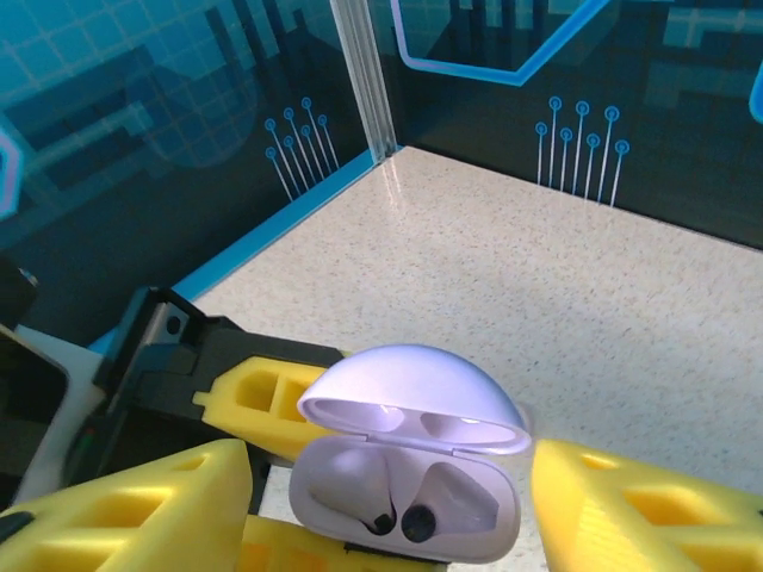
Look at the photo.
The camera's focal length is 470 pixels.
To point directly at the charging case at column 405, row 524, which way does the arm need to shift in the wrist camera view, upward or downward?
Down

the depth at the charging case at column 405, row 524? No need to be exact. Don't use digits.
One hundred two millimetres

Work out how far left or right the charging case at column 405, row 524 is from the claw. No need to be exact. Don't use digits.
Four millimetres to the right

